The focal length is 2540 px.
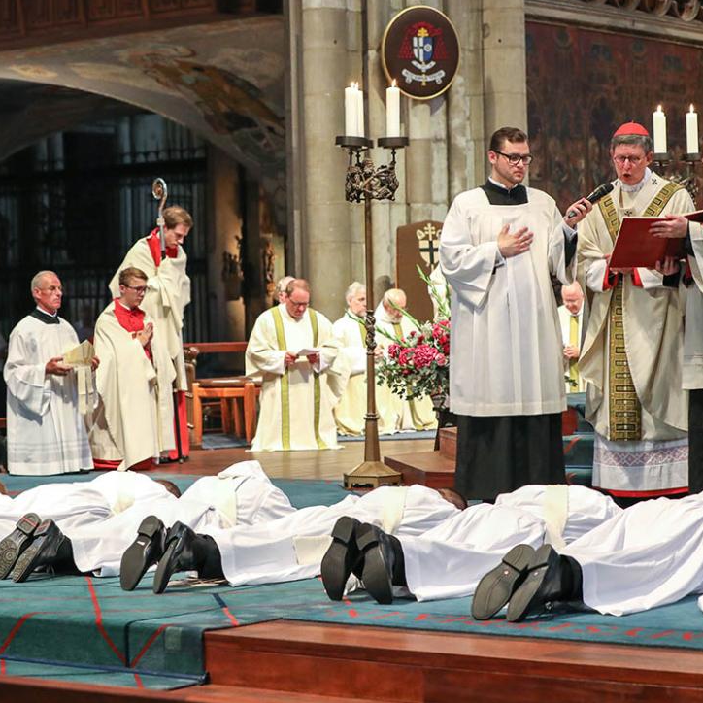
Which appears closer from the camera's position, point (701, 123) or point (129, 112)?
point (701, 123)

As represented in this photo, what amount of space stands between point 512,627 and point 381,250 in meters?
15.9

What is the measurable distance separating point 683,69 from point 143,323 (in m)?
11.0

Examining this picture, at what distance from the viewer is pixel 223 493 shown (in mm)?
9939

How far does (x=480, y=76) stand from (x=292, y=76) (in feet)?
6.31

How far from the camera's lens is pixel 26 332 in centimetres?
1766

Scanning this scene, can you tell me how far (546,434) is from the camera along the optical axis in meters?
11.9

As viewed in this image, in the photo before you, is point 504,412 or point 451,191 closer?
point 504,412

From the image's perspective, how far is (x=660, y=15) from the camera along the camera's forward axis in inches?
1058

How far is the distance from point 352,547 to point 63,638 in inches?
37.8

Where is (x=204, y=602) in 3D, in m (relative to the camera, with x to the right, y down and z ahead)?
(-0.49, 0.84, 8.51)

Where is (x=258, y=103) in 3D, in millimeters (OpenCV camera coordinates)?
(-1009, -2700, 27601)

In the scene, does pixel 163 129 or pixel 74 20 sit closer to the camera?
pixel 74 20

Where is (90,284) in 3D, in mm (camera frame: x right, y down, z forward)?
(-3779, -964, 36766)

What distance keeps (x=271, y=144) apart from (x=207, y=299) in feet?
17.7

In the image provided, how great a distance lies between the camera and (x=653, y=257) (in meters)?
11.0

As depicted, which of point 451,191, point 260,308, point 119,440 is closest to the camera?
point 119,440

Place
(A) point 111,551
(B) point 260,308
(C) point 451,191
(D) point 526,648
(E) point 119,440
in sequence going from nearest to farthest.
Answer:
(D) point 526,648
(A) point 111,551
(E) point 119,440
(C) point 451,191
(B) point 260,308

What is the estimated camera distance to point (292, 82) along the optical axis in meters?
23.3

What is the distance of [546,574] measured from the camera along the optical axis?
7.56 metres

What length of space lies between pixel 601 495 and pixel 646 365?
3.10 metres

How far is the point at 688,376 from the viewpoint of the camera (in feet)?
36.6

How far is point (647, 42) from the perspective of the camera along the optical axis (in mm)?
26727
